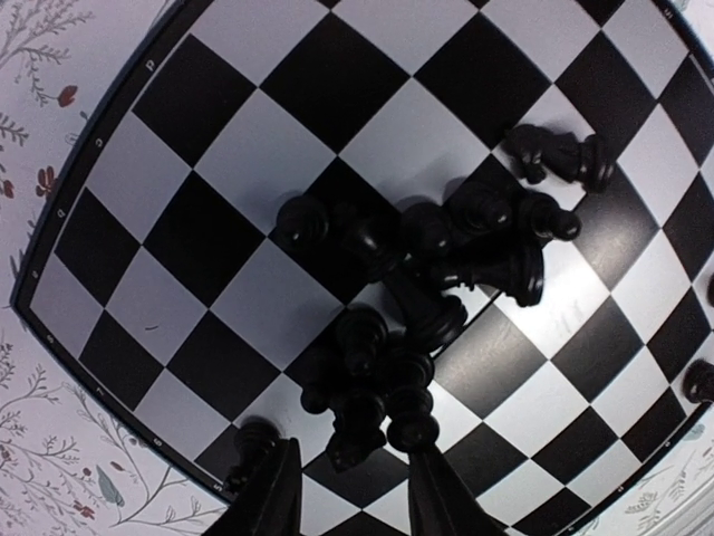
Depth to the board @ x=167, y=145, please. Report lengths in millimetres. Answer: The camera is separated from the board @ x=167, y=145 by 105 millimetres.
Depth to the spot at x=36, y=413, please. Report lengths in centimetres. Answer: The camera is separated from the spot at x=36, y=413 by 15.4 centimetres.
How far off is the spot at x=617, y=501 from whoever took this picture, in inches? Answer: The spot at x=617, y=501 has a depth from the camera of 6.1 inches.
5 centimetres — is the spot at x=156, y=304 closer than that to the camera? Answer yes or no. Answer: no
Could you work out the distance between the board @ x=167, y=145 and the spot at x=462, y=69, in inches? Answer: In the real scene, the board @ x=167, y=145 and the spot at x=462, y=69 are separated by 3.6 inches, point to point.
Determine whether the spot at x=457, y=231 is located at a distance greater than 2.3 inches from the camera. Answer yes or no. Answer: yes
